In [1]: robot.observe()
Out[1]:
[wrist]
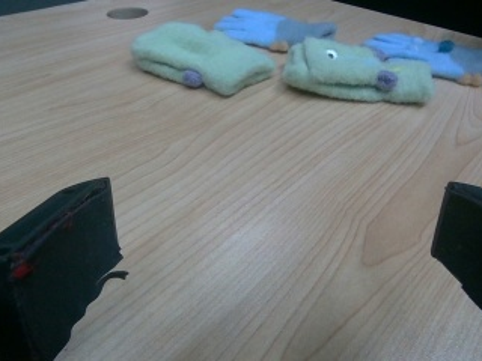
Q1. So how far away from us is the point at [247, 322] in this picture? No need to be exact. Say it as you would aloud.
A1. Five inches

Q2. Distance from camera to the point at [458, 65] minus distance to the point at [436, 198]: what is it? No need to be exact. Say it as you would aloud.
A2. Four inches

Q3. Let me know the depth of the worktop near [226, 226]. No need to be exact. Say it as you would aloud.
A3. Six inches

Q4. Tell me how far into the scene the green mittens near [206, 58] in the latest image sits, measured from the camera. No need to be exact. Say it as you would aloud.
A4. Ten inches

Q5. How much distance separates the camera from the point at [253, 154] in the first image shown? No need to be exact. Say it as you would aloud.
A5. Eight inches

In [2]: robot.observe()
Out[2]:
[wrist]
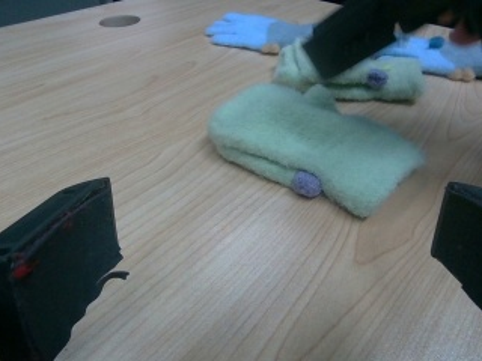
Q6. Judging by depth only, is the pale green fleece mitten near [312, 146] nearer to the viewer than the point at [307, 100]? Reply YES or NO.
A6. YES

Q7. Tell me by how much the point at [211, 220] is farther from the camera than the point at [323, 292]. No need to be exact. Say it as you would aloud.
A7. One inch

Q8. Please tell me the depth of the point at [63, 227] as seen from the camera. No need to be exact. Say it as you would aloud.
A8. Three inches

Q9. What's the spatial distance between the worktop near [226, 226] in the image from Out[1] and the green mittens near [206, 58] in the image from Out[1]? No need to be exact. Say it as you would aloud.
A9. Six inches

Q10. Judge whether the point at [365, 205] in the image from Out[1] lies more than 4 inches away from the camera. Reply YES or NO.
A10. YES

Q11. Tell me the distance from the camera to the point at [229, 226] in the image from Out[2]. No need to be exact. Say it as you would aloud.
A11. Six inches

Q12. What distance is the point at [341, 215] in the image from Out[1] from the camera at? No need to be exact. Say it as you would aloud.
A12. Seven inches

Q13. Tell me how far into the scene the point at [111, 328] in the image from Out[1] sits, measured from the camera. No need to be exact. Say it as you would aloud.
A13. Five inches

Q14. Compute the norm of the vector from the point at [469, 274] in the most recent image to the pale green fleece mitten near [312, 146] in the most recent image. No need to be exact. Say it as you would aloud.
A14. Four inches

